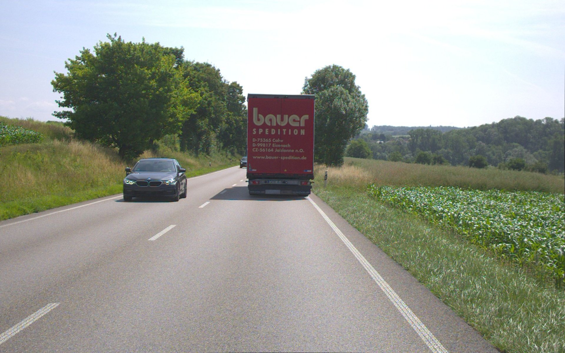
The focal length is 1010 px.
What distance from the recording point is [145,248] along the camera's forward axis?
16.5 meters

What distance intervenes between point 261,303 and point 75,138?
53.5 meters

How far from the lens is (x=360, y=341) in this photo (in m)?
8.42

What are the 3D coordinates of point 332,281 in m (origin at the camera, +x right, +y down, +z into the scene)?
(0.65, 1.34, 12.56)

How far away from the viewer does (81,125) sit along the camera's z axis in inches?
2584

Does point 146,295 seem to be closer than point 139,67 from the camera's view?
Yes

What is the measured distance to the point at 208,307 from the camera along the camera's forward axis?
403 inches

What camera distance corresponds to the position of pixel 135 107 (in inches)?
2564

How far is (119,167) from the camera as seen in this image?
2176 inches

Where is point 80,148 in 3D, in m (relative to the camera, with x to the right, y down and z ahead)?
(-10.81, -1.34, 54.54)

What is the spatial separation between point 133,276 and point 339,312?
140 inches

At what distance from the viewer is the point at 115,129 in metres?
65.4

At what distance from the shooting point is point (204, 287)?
38.5 ft

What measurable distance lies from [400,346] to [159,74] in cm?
5707

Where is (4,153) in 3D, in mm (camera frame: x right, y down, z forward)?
(-11399, -797, 41653)

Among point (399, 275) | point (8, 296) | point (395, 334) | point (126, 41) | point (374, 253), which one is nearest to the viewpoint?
point (395, 334)

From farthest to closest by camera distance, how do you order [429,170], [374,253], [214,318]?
[429,170], [374,253], [214,318]

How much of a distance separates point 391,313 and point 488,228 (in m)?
17.0

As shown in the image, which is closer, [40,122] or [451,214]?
[451,214]

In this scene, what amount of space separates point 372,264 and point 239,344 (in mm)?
6425

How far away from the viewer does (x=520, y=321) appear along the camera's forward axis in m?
9.06

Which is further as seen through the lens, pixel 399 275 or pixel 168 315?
pixel 399 275

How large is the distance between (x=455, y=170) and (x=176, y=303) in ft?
167
